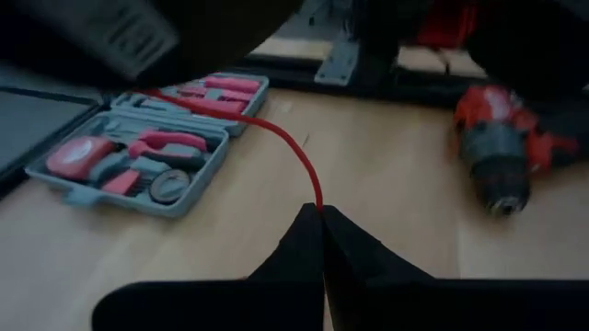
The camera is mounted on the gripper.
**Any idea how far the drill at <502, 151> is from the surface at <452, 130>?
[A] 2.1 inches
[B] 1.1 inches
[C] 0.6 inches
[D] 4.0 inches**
[D]

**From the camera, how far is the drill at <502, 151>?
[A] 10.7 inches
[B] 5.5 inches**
[A]

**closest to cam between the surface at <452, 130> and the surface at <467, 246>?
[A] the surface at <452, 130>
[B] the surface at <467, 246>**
[B]

